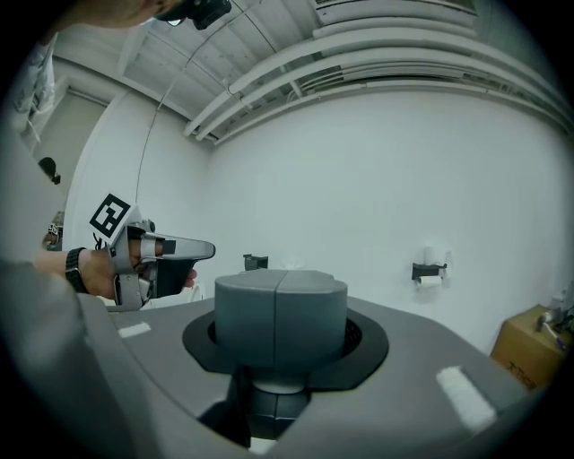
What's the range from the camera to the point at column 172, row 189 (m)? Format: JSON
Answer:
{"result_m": 1.285}
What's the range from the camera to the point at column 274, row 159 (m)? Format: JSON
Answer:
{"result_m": 1.104}
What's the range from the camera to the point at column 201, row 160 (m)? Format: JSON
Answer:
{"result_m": 1.582}
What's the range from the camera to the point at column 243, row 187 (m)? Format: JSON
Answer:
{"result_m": 1.243}
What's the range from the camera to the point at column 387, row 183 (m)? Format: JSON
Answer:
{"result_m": 0.688}
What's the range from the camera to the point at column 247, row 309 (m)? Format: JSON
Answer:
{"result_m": 0.055}
